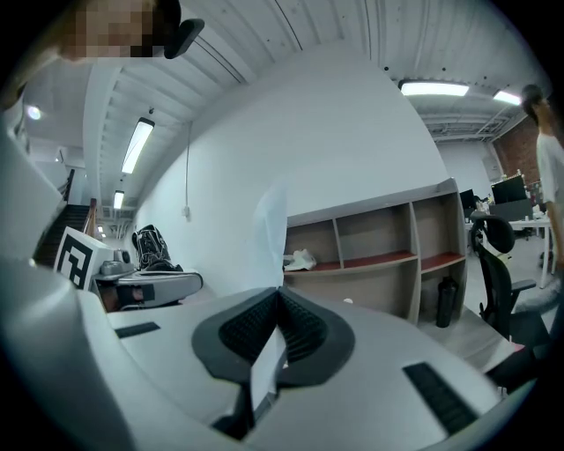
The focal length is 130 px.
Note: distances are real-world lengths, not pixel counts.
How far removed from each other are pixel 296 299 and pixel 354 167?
70.2 centimetres

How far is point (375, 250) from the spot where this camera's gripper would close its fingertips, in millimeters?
633

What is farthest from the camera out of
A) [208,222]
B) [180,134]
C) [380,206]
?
[180,134]

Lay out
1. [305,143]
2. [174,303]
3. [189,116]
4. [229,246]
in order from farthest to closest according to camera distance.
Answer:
[189,116]
[229,246]
[305,143]
[174,303]

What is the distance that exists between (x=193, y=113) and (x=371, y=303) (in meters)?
2.547

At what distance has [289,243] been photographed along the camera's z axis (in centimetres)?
72.9

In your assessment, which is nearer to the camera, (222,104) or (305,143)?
(305,143)

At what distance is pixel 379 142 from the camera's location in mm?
525

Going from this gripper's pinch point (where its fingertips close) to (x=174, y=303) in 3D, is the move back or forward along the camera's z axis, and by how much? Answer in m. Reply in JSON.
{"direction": "forward", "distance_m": 0.033}

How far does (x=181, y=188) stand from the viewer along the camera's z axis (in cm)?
131.8

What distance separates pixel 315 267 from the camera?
59.0cm

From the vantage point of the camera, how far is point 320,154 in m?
0.665

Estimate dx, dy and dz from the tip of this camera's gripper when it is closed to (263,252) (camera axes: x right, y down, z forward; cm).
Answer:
(-1.0, -2.4, 2.2)

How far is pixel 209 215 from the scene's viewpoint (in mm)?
1063

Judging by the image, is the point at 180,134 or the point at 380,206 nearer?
the point at 380,206

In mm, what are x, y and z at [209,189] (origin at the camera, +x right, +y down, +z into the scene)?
(-619, -292, 1074)

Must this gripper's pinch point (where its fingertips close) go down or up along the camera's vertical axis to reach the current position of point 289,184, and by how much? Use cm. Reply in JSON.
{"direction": "up", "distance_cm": 27.4}

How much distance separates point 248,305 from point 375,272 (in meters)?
0.682

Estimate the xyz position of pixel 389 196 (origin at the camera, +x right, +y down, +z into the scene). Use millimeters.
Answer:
(505, -121, 509)

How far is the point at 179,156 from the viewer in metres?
1.425

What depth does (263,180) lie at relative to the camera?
2.698 ft

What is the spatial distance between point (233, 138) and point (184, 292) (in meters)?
1.181

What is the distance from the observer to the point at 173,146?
1581mm

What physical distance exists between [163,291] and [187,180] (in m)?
1.558

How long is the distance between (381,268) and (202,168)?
1568 millimetres

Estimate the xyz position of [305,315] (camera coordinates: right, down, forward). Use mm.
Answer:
(16, 58, 73)
